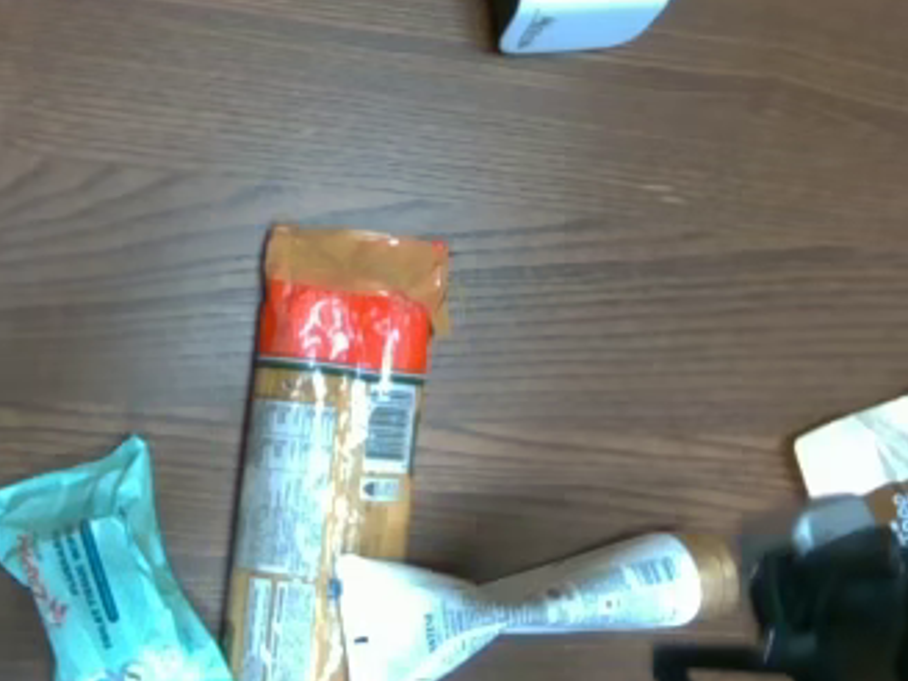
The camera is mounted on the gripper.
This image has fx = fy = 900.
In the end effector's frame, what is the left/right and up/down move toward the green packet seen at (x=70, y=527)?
Left 147 millimetres / down 207 millimetres
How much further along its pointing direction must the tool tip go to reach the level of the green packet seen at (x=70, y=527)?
246 millimetres
